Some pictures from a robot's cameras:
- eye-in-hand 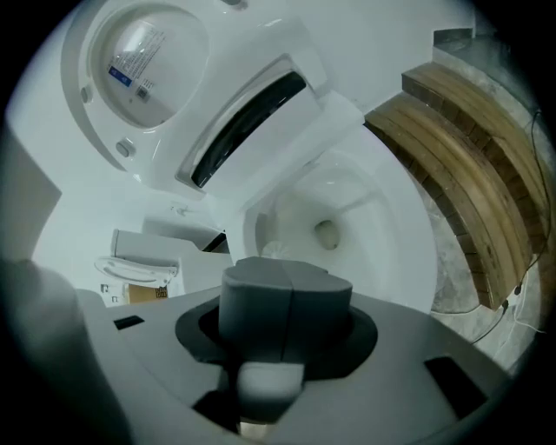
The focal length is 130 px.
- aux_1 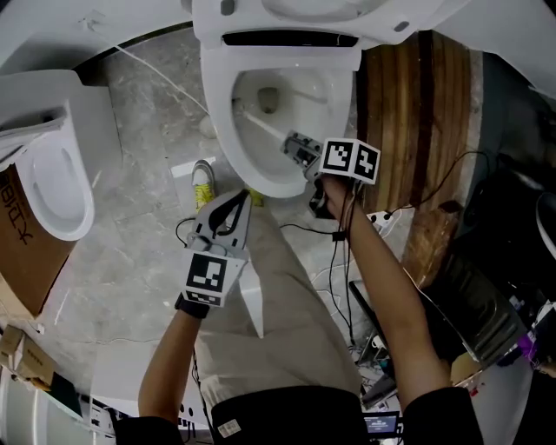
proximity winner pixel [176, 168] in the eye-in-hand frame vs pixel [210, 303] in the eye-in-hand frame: pixel [210, 303] in the eye-in-hand frame
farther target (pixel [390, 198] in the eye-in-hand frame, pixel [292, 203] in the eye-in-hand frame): pixel [292, 203] in the eye-in-hand frame
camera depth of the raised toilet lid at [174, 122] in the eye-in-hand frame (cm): 15
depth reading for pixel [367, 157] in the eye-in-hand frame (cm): 19
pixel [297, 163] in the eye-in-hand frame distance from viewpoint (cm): 24
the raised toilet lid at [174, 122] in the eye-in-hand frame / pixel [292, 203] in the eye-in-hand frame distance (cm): 34
